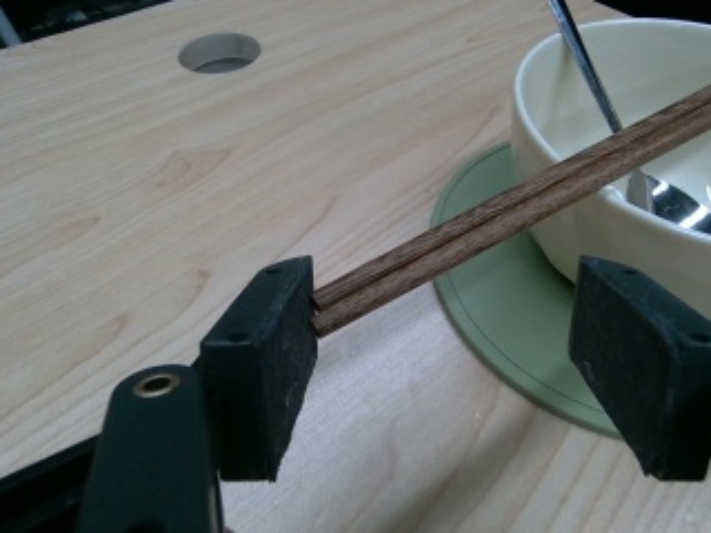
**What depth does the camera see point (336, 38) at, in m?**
Its depth is about 0.31 metres.

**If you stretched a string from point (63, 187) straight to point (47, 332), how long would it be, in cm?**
Around 8 centimetres.

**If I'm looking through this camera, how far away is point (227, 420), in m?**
Roughly 0.07 metres.

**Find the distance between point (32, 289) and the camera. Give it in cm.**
I'd estimate 20 centimetres.

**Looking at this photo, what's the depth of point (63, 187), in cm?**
Somewhere near 23 centimetres.

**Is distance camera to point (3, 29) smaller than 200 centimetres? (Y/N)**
Y

